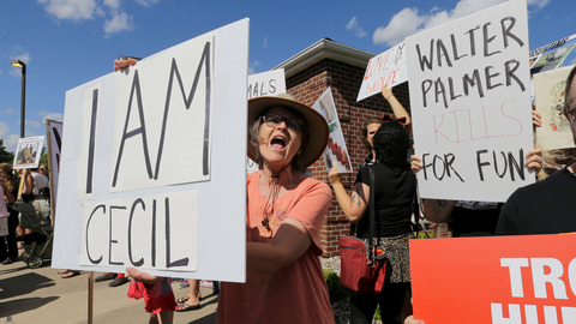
Pick the nearer of the white protest sign seen at (159, 163) and the straw hat seen at (307, 114). -> white protest sign
Pick the nearer of pixel (217, 167) and pixel (277, 184). -> pixel (217, 167)
Pick the nearer of the eyeglasses seen at (286, 120) and pixel (507, 227). -> pixel (507, 227)
I want to know how far pixel (203, 99) is from the camera. Answer in feet. Leave out the unit. -> 3.7
